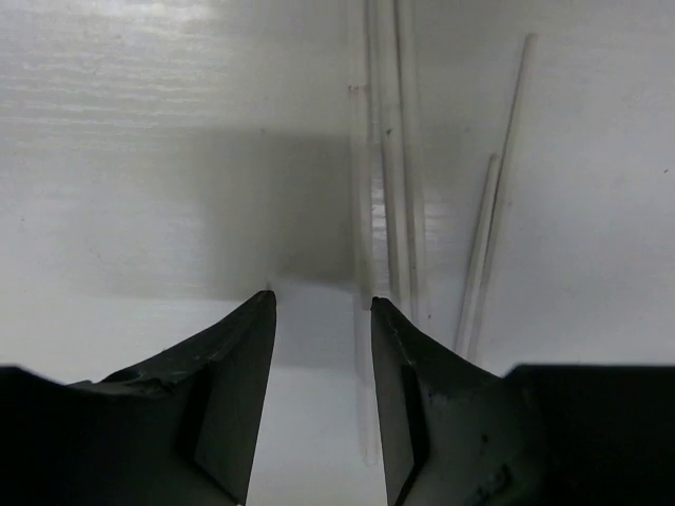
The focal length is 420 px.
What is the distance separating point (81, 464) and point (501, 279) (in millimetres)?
153

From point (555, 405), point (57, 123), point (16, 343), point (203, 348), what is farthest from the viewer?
point (16, 343)

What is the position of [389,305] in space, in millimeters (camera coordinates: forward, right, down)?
(130, 16, 15)

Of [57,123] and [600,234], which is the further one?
[600,234]

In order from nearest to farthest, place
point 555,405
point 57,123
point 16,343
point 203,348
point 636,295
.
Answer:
point 555,405
point 203,348
point 57,123
point 16,343
point 636,295

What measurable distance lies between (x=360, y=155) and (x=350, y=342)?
7.8cm

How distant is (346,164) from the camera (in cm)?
13.0

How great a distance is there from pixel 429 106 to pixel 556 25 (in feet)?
0.134

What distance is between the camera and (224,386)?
0.280ft

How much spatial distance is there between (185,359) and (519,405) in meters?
0.068

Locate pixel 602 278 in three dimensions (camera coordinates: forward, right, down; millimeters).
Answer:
(172, 111, 9)

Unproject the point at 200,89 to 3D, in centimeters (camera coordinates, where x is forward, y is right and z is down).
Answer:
(11.3, -3.8, -4.6)

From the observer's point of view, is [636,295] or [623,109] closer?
[623,109]

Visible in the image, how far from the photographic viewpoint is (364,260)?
0.494ft

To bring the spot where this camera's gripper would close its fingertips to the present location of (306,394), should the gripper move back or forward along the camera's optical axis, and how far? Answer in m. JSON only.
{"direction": "forward", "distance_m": 0.035}

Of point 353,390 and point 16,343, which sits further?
point 353,390

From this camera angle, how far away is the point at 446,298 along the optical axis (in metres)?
0.166

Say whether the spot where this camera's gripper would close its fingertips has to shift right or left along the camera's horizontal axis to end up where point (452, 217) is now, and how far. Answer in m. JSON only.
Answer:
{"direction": "right", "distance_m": 0.047}

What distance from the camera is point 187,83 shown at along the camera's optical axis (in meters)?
0.112

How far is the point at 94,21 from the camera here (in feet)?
0.334

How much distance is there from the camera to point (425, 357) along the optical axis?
87 millimetres

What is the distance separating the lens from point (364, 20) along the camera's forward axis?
11.0 centimetres

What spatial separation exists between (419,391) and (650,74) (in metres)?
0.130

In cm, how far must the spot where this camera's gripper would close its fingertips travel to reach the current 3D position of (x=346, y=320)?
2.0

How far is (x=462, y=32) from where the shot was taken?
114 millimetres

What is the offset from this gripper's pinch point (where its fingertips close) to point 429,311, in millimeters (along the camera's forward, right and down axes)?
(19, 43, 6)

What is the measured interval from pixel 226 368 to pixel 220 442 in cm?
1.5
